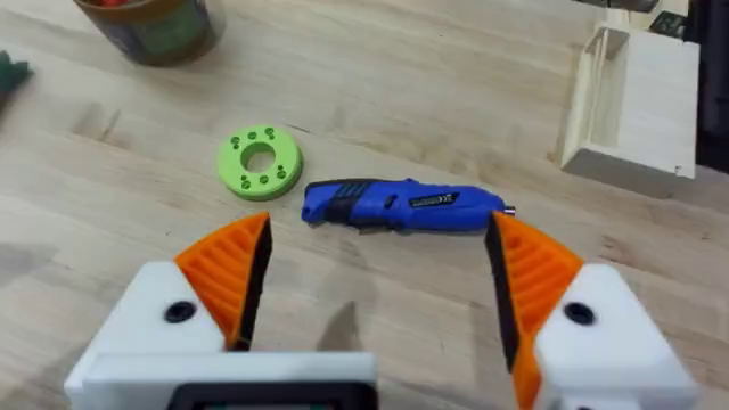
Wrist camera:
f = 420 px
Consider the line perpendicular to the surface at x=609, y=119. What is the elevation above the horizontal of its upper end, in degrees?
24 deg

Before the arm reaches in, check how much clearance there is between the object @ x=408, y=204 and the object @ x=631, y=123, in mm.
97 mm

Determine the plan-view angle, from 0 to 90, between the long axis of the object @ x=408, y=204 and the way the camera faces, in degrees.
85 deg

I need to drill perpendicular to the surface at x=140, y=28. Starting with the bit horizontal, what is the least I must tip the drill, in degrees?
6 deg

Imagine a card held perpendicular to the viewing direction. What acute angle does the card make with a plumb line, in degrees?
68 deg

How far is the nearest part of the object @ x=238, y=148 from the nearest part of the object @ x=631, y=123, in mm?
287 mm

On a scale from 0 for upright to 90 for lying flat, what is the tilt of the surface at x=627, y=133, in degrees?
89 deg

